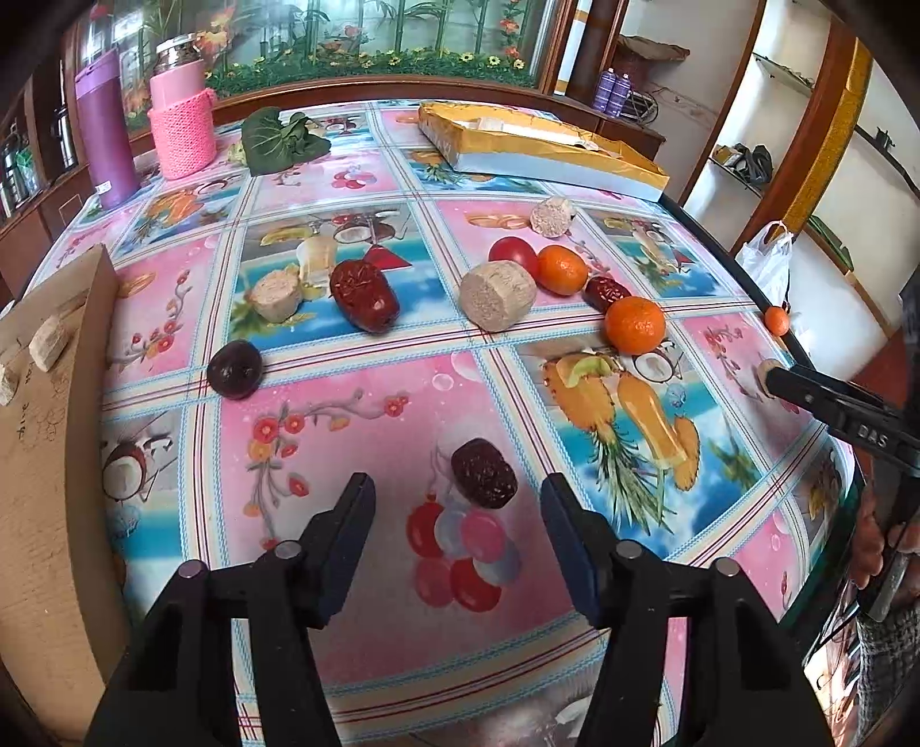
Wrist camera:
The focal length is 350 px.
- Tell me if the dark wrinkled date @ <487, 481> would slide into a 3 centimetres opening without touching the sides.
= Yes
